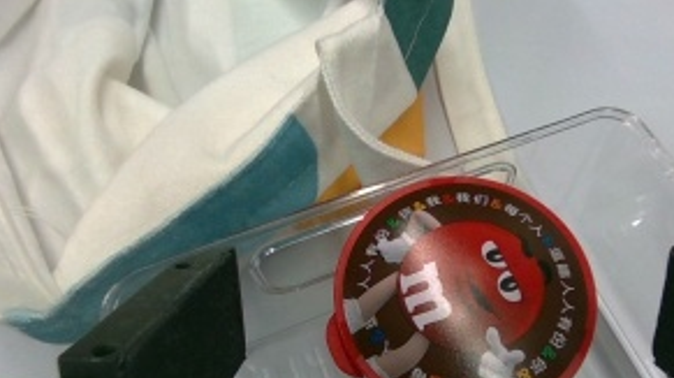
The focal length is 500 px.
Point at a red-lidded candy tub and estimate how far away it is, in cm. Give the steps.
Location: (466, 297)
Opposite edges: (334, 280), (593, 327)
Apparent size = sqrt((593 - 334)^2 + (327 - 280)^2) = 263 px
Physical size: about 6.3 cm
Depth = focal length * physical size / apparent size = 500 * 6.3 / 263 = 12.0 cm
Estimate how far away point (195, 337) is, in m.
0.079
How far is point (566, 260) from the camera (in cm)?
12.5
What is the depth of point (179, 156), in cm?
16.8
